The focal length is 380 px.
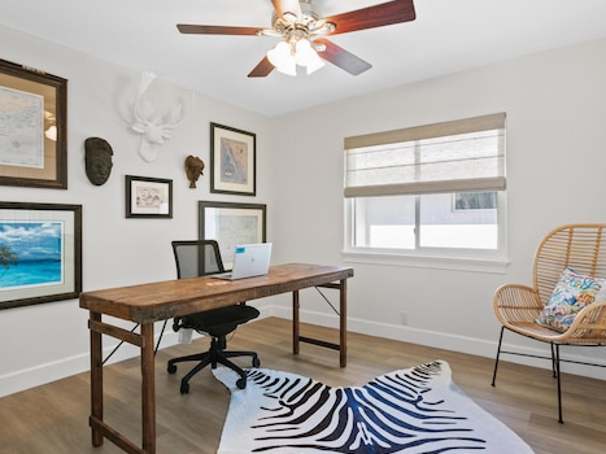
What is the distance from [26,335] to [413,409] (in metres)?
2.62

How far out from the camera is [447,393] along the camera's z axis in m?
2.49

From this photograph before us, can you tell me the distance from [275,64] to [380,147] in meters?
1.81

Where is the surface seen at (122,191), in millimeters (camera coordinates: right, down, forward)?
(-1501, -297, 3175)

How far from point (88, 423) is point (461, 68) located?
12.0ft

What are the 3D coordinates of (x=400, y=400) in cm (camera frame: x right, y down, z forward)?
(62, 110, 241)

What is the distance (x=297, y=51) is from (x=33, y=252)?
7.34ft

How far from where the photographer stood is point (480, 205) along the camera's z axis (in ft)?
10.7

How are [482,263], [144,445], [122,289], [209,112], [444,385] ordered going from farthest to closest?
[209,112]
[482,263]
[444,385]
[122,289]
[144,445]

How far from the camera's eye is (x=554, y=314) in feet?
8.07

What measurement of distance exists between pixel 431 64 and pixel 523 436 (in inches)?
105

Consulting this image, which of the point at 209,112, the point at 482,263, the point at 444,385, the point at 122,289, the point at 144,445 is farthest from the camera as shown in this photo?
the point at 209,112

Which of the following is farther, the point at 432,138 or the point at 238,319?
the point at 432,138

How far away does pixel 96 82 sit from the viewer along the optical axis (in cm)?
298

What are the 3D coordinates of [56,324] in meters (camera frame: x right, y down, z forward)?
(-1.80, 0.72, 2.79)

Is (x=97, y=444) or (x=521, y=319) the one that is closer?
(x=97, y=444)

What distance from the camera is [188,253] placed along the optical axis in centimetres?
287

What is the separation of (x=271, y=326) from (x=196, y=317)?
5.53 feet

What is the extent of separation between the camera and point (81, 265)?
2.89m

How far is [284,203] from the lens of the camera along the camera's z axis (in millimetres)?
4494

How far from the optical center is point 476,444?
6.33 ft

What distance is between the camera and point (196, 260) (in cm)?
292

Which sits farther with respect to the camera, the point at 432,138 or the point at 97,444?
the point at 432,138
